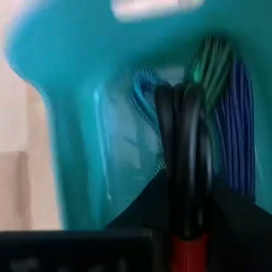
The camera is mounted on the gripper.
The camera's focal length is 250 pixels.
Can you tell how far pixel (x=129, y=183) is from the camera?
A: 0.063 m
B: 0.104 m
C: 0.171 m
C
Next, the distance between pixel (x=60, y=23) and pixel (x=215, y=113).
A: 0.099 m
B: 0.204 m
A
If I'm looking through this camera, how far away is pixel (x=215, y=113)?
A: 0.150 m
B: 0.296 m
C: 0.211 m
A
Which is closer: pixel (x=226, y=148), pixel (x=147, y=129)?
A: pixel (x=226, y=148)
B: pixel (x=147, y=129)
A
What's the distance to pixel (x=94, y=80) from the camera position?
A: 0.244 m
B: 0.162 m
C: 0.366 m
B
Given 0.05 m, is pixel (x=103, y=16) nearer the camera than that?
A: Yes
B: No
B
